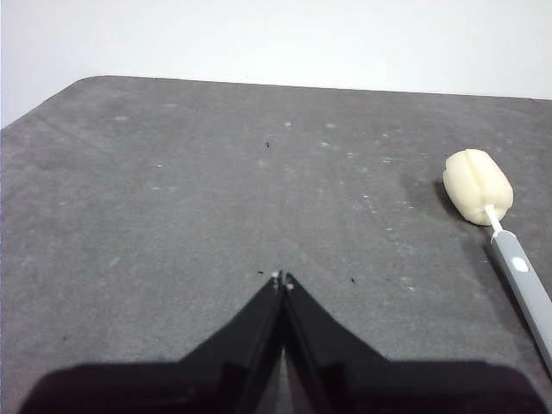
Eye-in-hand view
Along the viewing direction, how far away is the spot at pixel 510,115? Answer: 66.6 cm
In three-dimensional space, how far apart are the handle at 523,280 and the spot at pixel 300,52? Answer: 55.0 cm
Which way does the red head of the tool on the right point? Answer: The tool's head is cream-coloured, not red, and it points toward the far side of the table.
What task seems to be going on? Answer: The gripper may be about to pick up the tool on the table, but it isn't holding anything yet.
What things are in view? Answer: dark tabletop, cream-headed tool with grey handle, black gripper
